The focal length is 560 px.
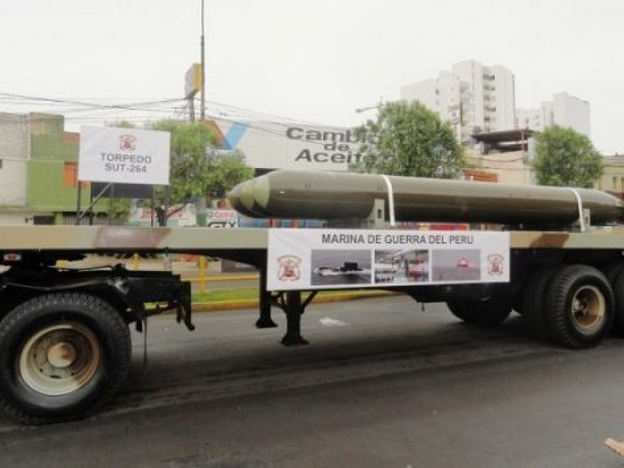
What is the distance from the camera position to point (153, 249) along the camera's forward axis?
470 cm

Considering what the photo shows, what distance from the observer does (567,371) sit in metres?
5.75

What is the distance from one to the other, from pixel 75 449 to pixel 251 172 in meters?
24.3

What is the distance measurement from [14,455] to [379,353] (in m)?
4.00

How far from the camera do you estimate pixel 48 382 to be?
454 centimetres

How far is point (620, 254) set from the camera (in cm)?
746

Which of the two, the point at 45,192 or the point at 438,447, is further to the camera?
the point at 45,192

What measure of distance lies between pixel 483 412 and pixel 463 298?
6.94ft

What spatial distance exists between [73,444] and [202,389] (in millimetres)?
1417

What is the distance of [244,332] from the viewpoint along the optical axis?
26.5 feet

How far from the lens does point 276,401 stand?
4904 mm

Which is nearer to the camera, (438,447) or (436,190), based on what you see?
(438,447)

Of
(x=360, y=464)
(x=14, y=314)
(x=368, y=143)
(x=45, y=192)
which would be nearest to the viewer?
(x=360, y=464)

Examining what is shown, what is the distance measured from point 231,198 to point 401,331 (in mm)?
3228

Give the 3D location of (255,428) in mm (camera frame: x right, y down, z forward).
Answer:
(-433, 1494, 4281)

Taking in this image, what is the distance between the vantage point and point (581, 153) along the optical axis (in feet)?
105

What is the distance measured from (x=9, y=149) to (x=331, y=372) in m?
30.6

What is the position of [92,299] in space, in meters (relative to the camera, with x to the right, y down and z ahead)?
(-1.80, 0.54, 4.61)

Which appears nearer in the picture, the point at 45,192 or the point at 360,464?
the point at 360,464

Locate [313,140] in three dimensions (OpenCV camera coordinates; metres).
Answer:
(0.10, -6.01, 35.64)

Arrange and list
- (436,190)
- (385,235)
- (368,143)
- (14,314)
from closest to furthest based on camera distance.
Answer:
(14,314) < (385,235) < (436,190) < (368,143)

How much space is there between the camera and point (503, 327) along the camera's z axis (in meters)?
8.23

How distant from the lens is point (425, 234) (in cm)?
547
